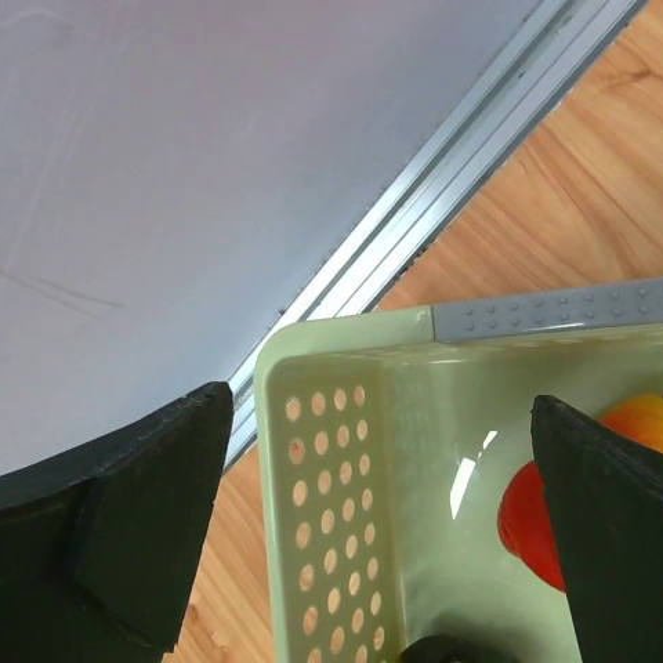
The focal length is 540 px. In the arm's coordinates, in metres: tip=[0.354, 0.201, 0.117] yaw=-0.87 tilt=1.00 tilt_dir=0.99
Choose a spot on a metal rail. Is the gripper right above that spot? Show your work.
Metal rail: at (456, 154)
Spot straight below the gripper: (468, 393)
Gap right in the picture ≈ -0.015 m
Gap up in the picture ≈ 0.120 m
Picture right, in the arm's axes = (cos(yaw), sin(yaw)) = (cos(-0.87), sin(-0.87)) = (0.645, -0.764)
Picture up, in the arm's axes = (-sin(yaw), cos(yaw)) = (0.764, 0.645)
Move = gap right × picture right + gap up × picture up = -0.015 × (0.645, -0.764) + 0.120 × (0.764, 0.645) = (0.082, 0.089) m
Goal = tip + move = (0.354, 0.201) + (0.082, 0.089) = (0.436, 0.290) m
Length of the move = √(0.082² + 0.089²) = 0.121 m
Lined up (within 0.02 m)? 0.121 ≥ 0.02, so no
